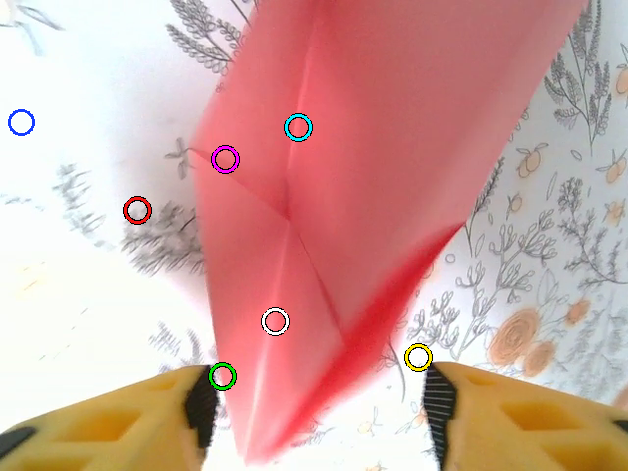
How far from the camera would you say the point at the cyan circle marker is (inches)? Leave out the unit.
4.7
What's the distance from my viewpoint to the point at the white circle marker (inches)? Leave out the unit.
5.6
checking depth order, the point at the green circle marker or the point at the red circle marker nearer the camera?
point at the red circle marker
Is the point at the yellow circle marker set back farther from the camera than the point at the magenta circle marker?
Yes
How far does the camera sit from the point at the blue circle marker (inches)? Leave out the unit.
3.6
